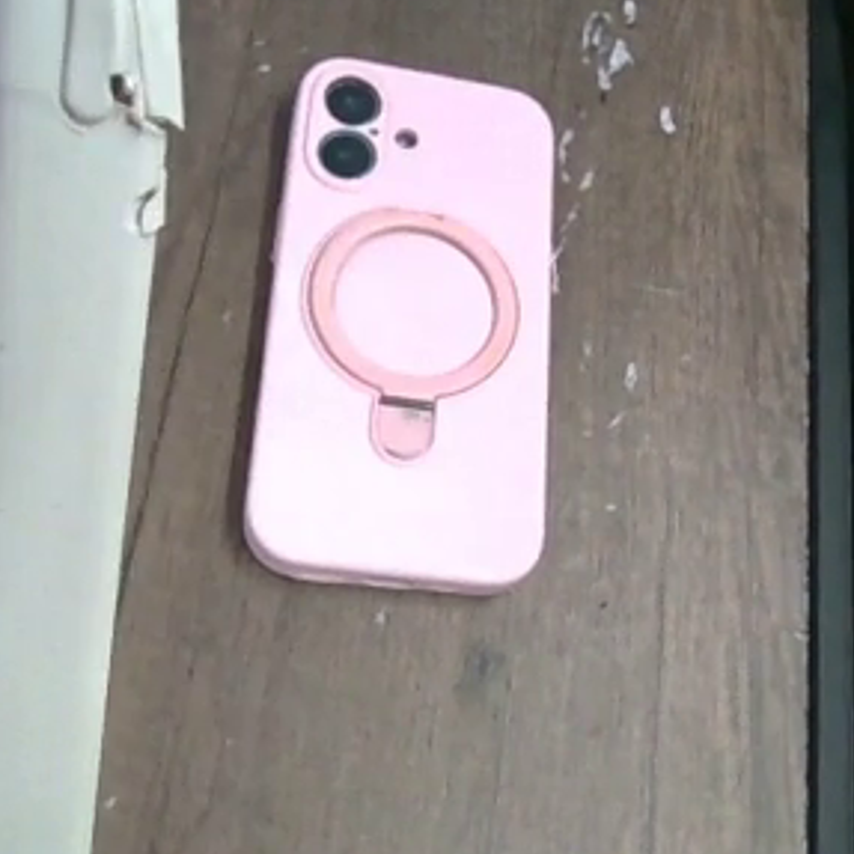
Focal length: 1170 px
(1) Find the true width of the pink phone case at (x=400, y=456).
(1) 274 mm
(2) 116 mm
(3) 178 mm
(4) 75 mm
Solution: (4)
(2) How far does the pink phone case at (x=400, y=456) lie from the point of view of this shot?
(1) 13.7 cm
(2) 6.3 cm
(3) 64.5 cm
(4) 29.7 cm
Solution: (4)
